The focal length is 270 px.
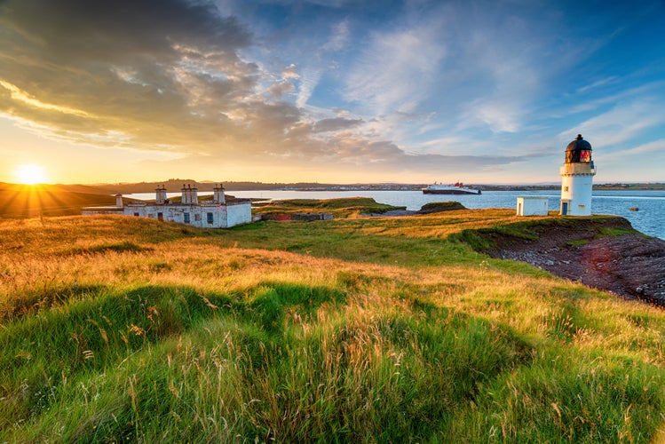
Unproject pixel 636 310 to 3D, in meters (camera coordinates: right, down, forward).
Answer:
(8.11, 2.36, 7.20)

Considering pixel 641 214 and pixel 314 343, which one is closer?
pixel 314 343

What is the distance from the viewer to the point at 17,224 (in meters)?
23.2

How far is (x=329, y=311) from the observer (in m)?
5.01

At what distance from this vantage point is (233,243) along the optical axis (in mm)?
25125

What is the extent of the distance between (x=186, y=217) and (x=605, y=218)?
6495cm

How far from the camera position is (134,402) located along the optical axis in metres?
2.16

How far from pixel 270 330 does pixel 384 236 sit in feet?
93.2

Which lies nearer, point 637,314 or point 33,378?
point 33,378

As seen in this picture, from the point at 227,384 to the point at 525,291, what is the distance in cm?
890

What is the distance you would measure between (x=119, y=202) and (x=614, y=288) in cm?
6557

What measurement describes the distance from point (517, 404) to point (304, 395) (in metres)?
2.05

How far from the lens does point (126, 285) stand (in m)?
5.40

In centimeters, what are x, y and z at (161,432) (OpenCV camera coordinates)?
(-132, 162, 207)

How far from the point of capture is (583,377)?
9.82 ft

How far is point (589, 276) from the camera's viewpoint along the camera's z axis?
21.5m

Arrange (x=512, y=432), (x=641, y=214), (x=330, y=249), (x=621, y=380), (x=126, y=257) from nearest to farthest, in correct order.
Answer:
(x=512, y=432) < (x=621, y=380) < (x=126, y=257) < (x=330, y=249) < (x=641, y=214)

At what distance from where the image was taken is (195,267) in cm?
1012

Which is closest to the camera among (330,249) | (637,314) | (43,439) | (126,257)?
(43,439)

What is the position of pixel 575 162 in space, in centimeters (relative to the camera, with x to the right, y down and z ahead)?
(3780, -917, 4184)

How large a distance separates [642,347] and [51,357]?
327 inches

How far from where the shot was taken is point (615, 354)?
3.71 meters

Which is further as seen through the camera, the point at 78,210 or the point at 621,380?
the point at 78,210
